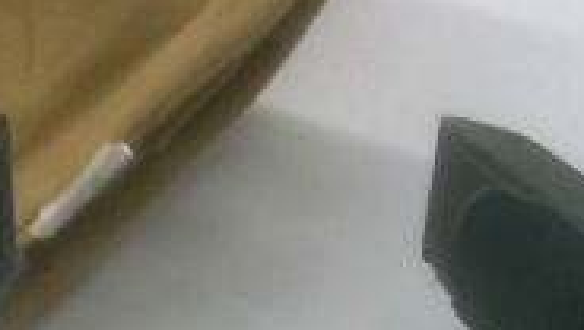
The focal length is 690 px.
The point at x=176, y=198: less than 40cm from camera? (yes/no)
yes
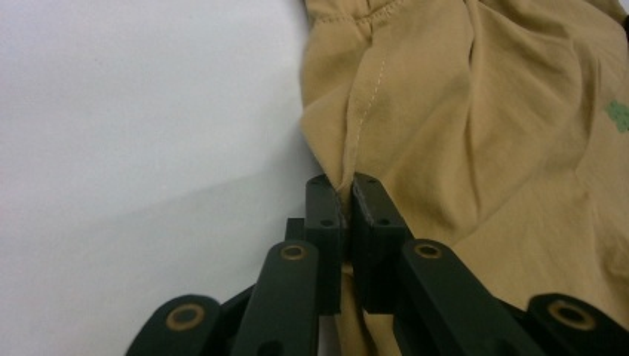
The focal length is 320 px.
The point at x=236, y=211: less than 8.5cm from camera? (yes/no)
no
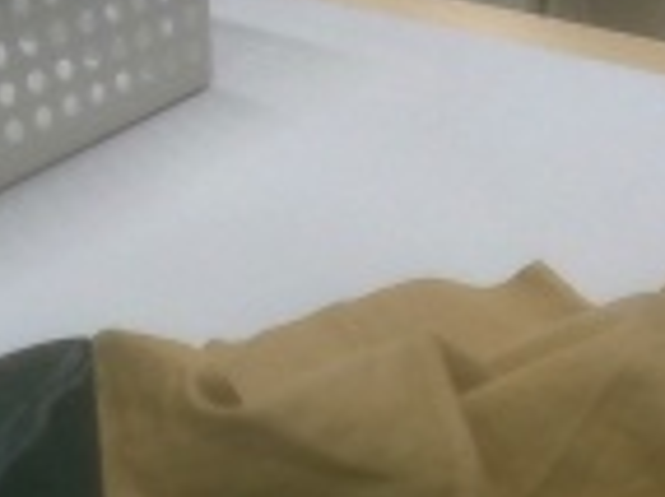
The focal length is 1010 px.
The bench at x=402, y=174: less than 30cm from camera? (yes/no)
no
